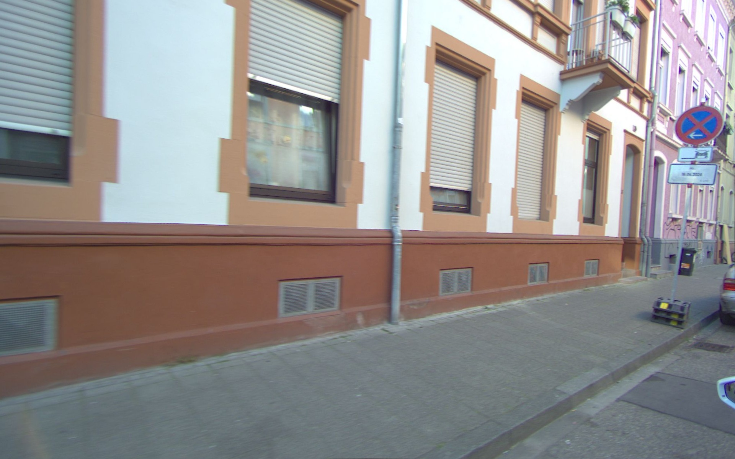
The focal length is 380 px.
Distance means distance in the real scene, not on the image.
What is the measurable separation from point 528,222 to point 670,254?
10400 mm

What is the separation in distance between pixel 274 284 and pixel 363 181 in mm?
1680

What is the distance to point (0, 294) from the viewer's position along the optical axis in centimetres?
265

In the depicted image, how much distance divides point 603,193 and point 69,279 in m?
10.9

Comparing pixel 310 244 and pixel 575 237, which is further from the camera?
pixel 575 237

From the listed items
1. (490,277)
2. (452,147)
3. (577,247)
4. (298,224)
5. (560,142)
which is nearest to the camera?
(298,224)

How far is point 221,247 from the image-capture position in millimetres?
3607

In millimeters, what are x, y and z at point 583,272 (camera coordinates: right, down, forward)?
(5144, 945, 9113)

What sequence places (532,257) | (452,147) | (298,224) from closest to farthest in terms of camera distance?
(298,224)
(452,147)
(532,257)

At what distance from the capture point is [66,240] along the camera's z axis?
112 inches

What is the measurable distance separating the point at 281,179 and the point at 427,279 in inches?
97.1

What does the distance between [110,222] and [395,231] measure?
3.10m

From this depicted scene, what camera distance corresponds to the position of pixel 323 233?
433 centimetres

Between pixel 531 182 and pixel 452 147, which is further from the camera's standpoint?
pixel 531 182

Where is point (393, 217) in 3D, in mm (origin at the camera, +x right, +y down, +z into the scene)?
(308, -189, 4993)

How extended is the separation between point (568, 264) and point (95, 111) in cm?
880

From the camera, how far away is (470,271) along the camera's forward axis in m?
6.22

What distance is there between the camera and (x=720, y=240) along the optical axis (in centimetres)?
1927

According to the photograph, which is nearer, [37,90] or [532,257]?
[37,90]

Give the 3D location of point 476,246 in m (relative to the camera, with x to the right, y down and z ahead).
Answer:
(1.75, 0.23, 6.23)

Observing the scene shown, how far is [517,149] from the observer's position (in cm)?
739

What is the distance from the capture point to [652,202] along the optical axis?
42.2 feet

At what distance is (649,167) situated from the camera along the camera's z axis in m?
12.9
